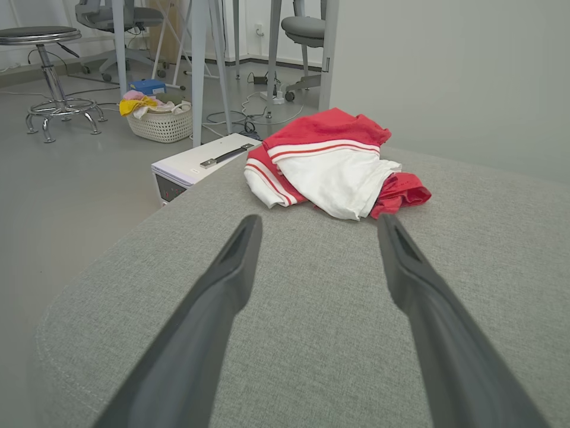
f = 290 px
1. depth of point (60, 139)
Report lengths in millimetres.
1480mm.
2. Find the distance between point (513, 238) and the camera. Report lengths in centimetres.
28.5cm.
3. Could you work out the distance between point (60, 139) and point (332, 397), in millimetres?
1797mm.
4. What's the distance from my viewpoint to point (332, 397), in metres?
0.190m.
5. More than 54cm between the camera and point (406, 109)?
Yes.
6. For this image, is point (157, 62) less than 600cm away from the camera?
Yes.
